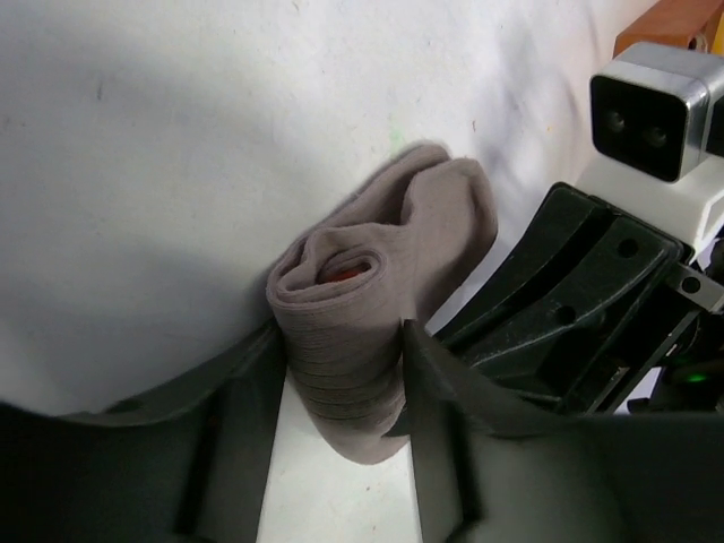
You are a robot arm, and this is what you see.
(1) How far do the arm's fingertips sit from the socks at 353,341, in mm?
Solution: 14mm
